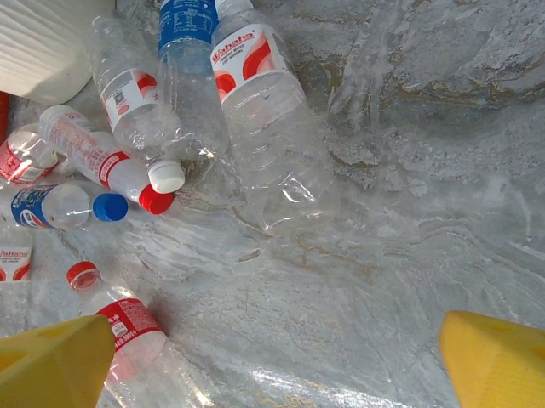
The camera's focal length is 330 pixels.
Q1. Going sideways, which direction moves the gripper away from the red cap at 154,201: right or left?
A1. Right.

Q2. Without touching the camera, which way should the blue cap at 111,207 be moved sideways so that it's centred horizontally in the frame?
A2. Right.

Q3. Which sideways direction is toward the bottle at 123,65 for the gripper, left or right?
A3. Left.

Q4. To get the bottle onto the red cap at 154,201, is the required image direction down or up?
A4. Down.

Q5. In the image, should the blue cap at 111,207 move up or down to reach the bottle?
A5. Up.

